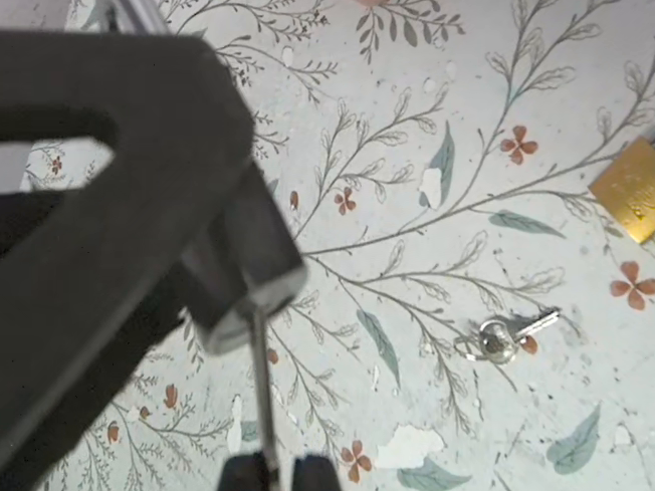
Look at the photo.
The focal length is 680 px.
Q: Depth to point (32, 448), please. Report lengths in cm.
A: Roughly 8.7 cm.
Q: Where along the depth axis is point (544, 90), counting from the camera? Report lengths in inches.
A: Looks like 10.3 in.
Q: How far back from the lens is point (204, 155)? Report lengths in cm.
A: About 6.9 cm.
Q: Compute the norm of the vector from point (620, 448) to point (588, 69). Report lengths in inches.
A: Just about 4.8 in.
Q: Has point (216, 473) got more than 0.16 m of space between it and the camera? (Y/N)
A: Y.
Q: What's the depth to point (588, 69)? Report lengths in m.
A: 0.252 m.
